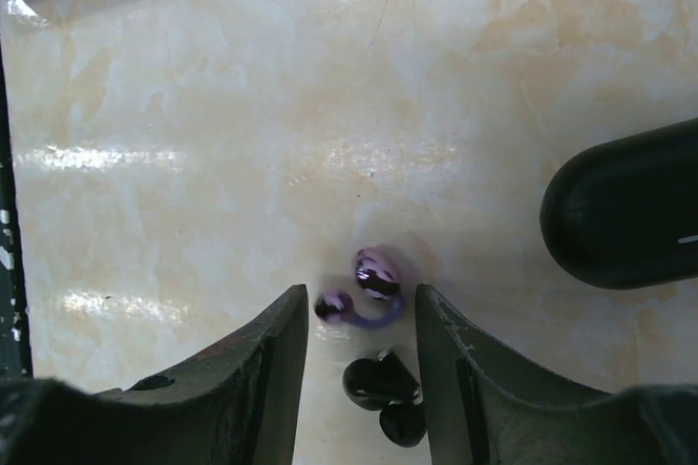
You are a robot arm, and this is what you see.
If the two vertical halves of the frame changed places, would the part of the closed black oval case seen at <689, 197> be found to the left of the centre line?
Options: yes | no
yes
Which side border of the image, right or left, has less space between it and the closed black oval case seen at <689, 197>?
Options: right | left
right
